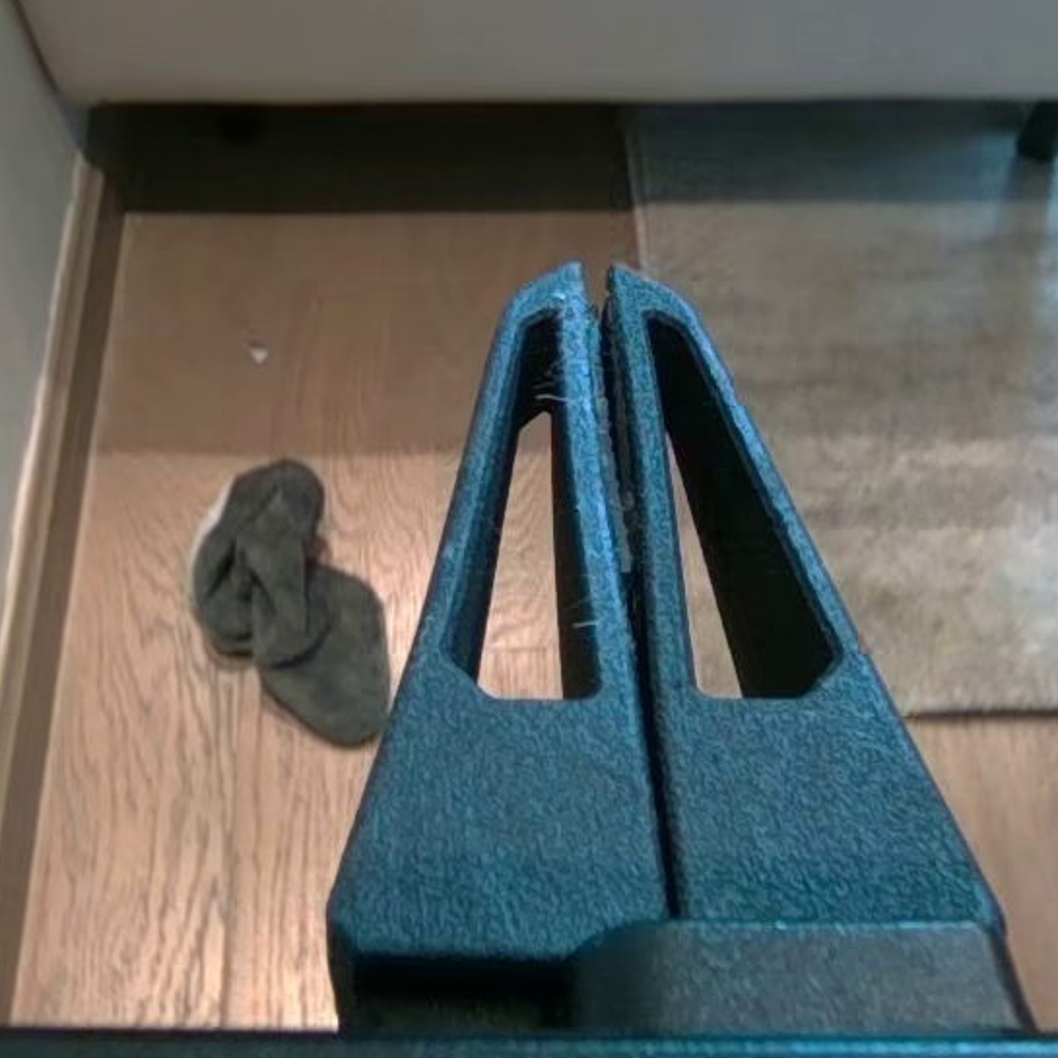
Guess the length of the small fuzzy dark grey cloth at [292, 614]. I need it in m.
Probably 0.173 m.
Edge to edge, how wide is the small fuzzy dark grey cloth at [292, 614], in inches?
About 3.9 in.
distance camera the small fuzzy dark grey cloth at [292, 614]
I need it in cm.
That's 76.1 cm.
